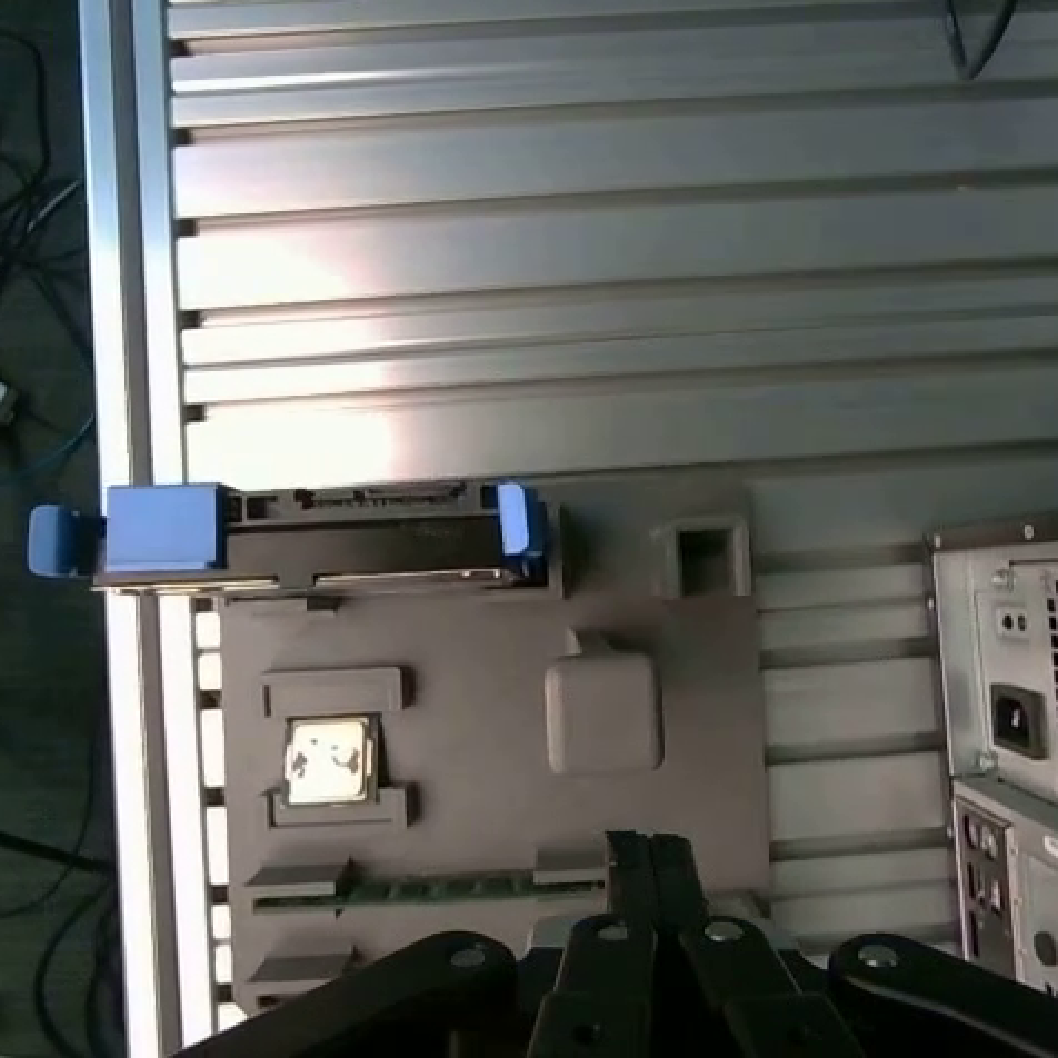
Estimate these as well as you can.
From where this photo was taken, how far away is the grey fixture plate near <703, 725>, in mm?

About 360 mm

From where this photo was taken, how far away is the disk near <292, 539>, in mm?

About 211 mm

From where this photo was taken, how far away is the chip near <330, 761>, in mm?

About 345 mm

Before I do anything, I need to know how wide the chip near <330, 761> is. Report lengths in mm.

About 36 mm

